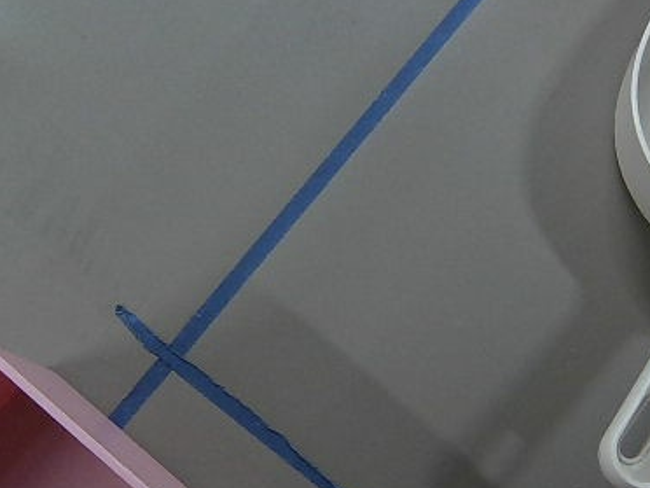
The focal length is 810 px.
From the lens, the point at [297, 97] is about 45.8 centimeters away.
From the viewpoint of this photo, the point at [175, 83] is 45.9 centimeters away.
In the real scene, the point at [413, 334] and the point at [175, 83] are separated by 18.9 centimeters, point to point.
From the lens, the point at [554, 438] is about 41.8 centimeters away.
